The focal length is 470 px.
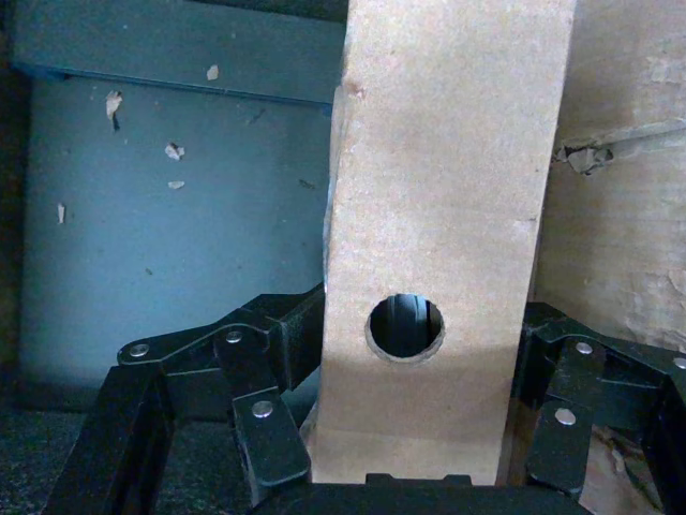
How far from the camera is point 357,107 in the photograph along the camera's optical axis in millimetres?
116

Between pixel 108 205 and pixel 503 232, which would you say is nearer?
pixel 503 232

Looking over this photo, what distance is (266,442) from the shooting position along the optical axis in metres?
0.081

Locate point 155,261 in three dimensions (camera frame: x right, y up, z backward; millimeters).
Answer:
(-102, -2, -261)

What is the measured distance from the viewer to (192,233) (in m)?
0.259

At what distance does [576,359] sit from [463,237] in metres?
0.039

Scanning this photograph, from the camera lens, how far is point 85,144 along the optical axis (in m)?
0.252

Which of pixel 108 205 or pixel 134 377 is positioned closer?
pixel 134 377

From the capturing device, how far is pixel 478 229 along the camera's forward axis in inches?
4.56

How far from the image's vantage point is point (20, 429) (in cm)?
24.2

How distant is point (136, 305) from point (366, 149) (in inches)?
7.73

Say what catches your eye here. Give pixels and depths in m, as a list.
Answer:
- cardboard box [447, 193]: 0.116 m

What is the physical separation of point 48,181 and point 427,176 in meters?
0.225

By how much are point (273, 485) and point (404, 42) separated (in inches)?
3.94

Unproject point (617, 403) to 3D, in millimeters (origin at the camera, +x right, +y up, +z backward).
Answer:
(63, -33, -102)

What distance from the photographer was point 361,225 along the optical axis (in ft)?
0.390

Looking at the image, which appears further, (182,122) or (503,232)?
(182,122)

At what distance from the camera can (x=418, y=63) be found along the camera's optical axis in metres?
0.113
